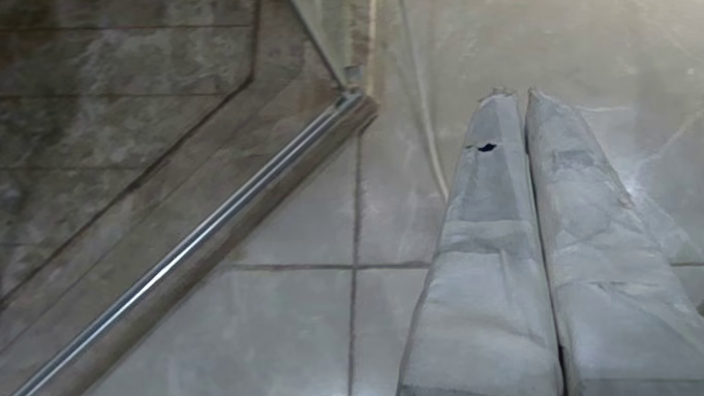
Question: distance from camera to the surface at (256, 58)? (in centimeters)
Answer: 76 centimeters

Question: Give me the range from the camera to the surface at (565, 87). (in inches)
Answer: 25 inches

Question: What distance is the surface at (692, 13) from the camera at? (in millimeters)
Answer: 698 millimeters

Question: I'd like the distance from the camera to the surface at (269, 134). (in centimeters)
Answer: 72 centimeters

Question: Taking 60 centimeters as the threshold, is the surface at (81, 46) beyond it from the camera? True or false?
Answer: true

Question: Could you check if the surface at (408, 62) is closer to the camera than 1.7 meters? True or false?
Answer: true

